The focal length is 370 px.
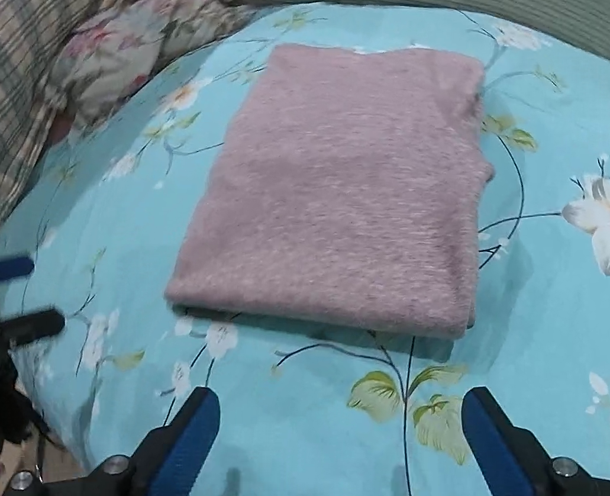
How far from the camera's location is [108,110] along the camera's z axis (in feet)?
1.898

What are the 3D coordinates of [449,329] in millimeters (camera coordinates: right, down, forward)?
(78, 43, 182)

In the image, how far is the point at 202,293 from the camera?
0.812ft

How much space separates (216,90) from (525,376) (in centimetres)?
49.7

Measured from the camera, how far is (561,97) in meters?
0.297

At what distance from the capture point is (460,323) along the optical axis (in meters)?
0.179

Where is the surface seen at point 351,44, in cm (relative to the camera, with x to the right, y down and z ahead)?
(5.5, -27.7, 43.4)

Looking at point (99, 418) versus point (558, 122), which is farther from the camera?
point (558, 122)

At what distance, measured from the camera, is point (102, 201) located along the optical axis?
0.402m

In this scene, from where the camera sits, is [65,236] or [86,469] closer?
[86,469]

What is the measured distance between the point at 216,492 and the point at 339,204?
0.673ft

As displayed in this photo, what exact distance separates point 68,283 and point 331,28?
47.7 cm

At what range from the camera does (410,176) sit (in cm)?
23.9

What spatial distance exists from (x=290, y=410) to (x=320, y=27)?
51.4 centimetres

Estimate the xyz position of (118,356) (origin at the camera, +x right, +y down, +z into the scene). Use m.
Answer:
(-0.152, 0.081, 0.257)

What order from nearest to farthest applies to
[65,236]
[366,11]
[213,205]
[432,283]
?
[432,283], [213,205], [65,236], [366,11]

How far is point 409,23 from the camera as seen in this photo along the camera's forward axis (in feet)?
1.366

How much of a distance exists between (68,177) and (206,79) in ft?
0.859

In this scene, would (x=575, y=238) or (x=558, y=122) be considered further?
(x=558, y=122)

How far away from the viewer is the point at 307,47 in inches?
14.71

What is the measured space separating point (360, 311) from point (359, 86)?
20.5cm

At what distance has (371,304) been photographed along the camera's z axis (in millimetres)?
206

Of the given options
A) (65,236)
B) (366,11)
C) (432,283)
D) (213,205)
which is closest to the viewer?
(432,283)
